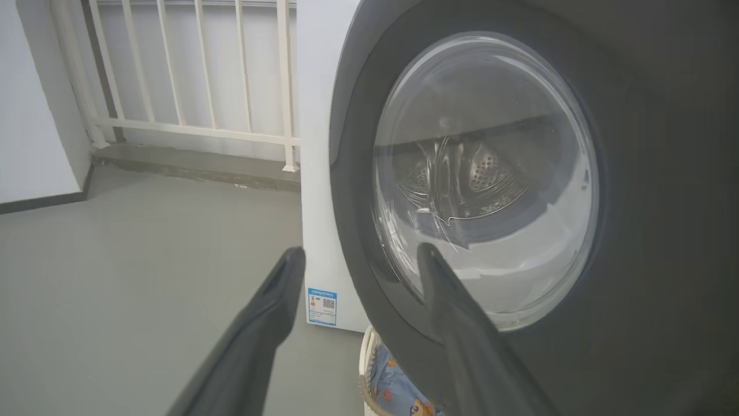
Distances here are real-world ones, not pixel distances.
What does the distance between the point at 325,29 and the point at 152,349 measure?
0.719 metres

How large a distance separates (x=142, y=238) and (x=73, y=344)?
41.9 cm

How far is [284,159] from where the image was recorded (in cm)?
138.0

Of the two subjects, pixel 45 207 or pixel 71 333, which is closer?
pixel 71 333

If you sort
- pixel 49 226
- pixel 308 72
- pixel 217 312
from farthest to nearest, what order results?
pixel 49 226
pixel 217 312
pixel 308 72

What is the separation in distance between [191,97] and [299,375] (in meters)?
1.207

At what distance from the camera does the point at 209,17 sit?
3.523 ft

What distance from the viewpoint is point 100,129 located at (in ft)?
4.458

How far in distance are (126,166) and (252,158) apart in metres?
0.606

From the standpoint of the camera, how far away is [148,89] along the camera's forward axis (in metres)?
1.246

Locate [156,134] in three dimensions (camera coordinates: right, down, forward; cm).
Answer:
(-103.8, -31.5, 138.7)

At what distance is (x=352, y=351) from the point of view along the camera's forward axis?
25.02 inches

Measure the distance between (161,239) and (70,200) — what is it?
1.663 ft

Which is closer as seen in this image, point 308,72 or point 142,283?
point 308,72

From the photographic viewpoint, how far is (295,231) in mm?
1053

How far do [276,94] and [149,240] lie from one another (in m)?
0.713

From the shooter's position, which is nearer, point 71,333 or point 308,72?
point 308,72

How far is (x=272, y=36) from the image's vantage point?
1.086 m

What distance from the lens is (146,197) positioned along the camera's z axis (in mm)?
1200

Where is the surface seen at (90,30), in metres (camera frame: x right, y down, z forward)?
(-1.189, -0.722, 1.162)

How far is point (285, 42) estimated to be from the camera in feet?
3.463

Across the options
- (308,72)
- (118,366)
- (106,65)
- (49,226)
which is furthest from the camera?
(106,65)

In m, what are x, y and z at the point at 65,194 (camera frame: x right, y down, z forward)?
(-1.147, -0.015, 1.039)
